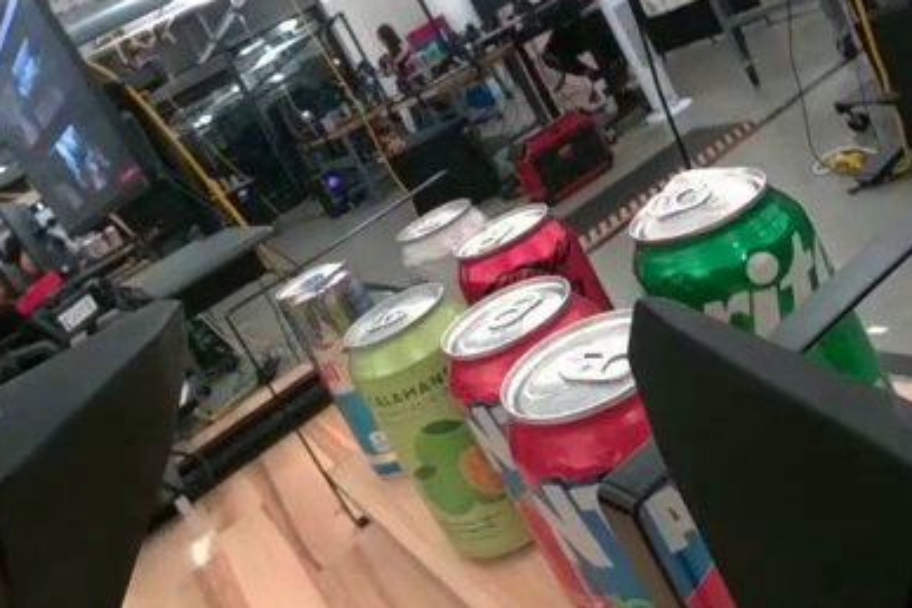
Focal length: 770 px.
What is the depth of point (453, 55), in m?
4.891
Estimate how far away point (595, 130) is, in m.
4.001
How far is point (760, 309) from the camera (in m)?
0.266
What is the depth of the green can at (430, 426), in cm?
36.4
